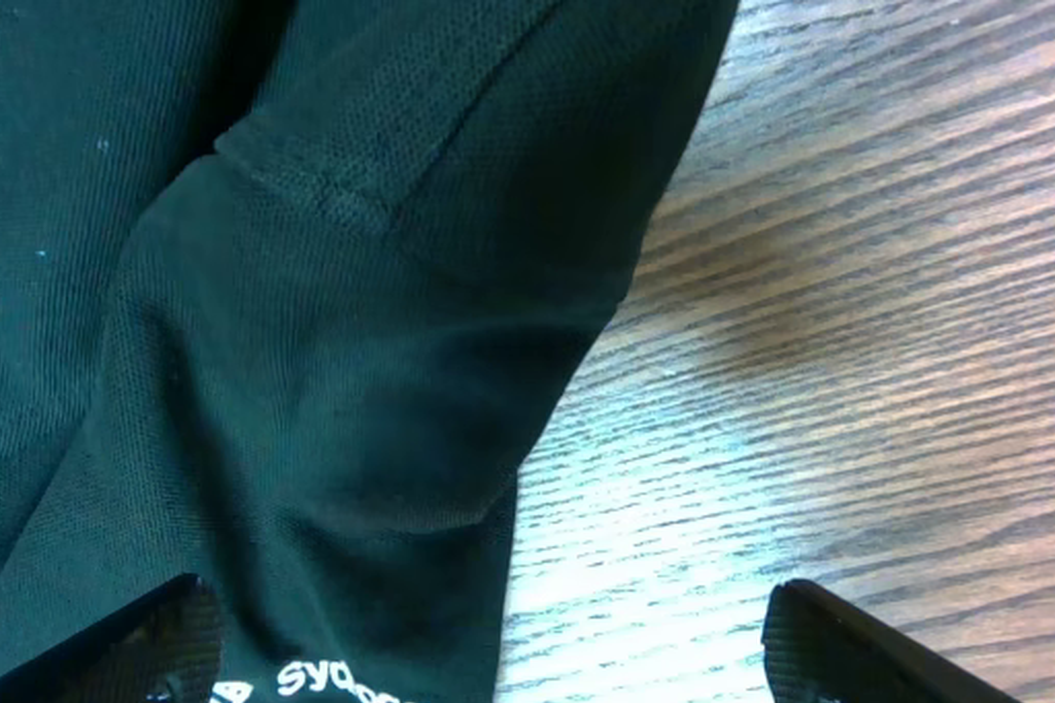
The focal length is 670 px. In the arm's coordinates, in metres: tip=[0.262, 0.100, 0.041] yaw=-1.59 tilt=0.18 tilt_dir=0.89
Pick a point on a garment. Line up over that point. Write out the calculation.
Garment: at (163, 236)
Where the gripper would land: (525, 461)
Offset right in the image ≈ -0.072 m
Offset up in the image ≈ 0.047 m
Image right, in the arm's axes = (cos(yaw), sin(yaw)) = (cos(-1.59), sin(-1.59)) = (-0.019, -1.000)
Image up, in the arm's axes = (-sin(yaw), cos(yaw)) = (1.000, -0.019)
Move = offset right × image right + offset up × image up = -0.072 × (-0.019, -1.000) + 0.047 × (1.000, -0.019) = (0.048, 0.071) m
Target = tip + move = (0.262, 0.100) + (0.048, 0.071) = (0.310, 0.171) m
Distance to move = √(0.048² + 0.071²) = 0.086 m
Lined up already (within 0.02 m)? 0.086 ≥ 0.02, so no
